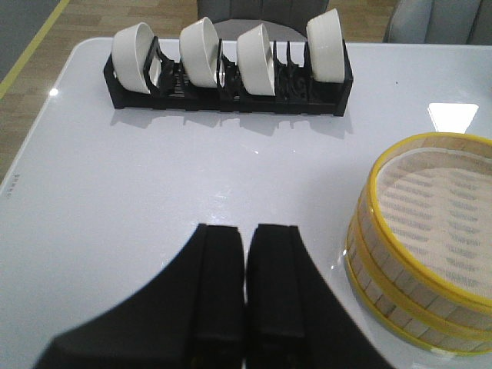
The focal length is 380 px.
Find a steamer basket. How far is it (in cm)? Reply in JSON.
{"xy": [431, 291], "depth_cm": 34.3}
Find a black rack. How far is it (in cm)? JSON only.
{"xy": [300, 94], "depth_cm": 66.1}
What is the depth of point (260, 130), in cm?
63.5
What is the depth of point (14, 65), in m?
2.104
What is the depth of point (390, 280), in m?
0.381
